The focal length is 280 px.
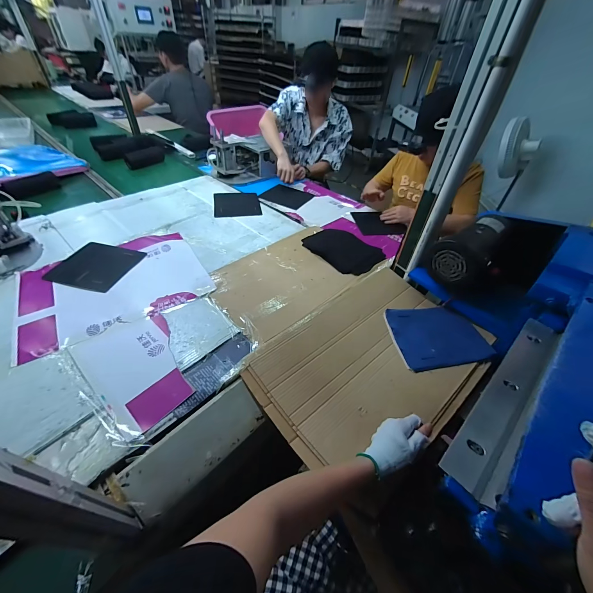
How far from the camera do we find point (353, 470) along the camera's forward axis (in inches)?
16.50

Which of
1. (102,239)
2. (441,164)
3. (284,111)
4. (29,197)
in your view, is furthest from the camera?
(284,111)

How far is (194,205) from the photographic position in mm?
1208

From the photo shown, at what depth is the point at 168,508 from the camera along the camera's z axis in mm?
477

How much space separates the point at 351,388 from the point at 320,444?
0.14 m

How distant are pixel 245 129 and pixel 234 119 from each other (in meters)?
0.10

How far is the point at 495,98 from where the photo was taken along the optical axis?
556mm

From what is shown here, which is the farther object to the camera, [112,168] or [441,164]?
[112,168]

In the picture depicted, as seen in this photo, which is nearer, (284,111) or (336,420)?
(336,420)

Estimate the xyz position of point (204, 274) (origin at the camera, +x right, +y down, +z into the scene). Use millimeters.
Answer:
(-291, -71, 870)

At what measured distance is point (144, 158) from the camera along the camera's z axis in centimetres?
154.7

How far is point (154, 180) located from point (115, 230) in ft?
1.98

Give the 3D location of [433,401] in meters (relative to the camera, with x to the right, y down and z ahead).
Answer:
(0.294, 0.225, 0.590)

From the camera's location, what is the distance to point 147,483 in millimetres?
484

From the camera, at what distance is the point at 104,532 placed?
0.37 metres

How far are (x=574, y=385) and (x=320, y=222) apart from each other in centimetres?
97.4

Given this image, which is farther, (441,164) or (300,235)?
(300,235)

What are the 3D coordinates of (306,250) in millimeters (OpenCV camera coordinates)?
(36, -168, 999)

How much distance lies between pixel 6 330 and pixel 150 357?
0.39m

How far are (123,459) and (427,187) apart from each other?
897 mm

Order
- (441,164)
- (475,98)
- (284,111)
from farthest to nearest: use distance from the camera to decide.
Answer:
(284,111), (441,164), (475,98)

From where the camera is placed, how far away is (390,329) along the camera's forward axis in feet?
2.44

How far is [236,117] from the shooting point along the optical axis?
6.524 ft
